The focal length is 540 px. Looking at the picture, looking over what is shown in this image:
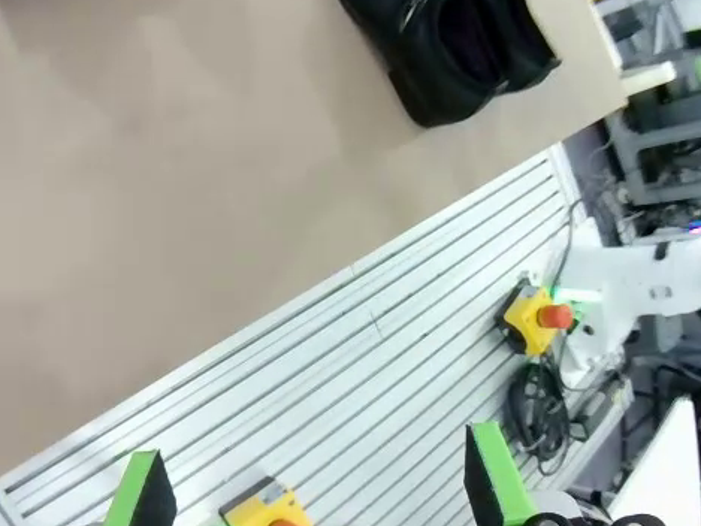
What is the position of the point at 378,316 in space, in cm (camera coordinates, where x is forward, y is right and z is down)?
(68.6, 3.6, 6.7)

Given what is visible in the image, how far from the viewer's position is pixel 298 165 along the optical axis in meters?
0.48

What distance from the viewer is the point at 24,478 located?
1.425 feet

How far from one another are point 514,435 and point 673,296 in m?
0.33

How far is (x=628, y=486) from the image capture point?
34.39 inches

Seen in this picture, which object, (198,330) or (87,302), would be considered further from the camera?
(198,330)

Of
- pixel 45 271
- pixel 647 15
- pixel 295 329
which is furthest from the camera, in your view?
pixel 647 15

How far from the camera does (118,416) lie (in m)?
0.50

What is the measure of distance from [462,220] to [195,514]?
21.05 inches

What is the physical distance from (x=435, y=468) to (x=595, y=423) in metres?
0.37

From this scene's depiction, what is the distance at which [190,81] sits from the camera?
16.68 inches

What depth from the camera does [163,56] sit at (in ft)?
1.35

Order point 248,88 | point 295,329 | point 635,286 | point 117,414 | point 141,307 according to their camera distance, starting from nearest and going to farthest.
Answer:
point 141,307, point 248,88, point 117,414, point 295,329, point 635,286

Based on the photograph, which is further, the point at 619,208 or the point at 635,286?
the point at 619,208

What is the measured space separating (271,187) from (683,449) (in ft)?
3.64

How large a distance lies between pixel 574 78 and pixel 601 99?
3.30 inches

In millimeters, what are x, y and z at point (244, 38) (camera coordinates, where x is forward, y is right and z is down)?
(454, -92, -204)

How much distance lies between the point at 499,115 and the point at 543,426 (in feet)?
1.61

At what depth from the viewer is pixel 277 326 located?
605mm

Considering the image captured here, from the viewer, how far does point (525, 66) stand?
0.56 m

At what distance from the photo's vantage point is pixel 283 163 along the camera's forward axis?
46.9 centimetres

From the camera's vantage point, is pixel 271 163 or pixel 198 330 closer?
pixel 198 330

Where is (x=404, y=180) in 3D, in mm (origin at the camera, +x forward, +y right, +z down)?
(547, 55, -84)
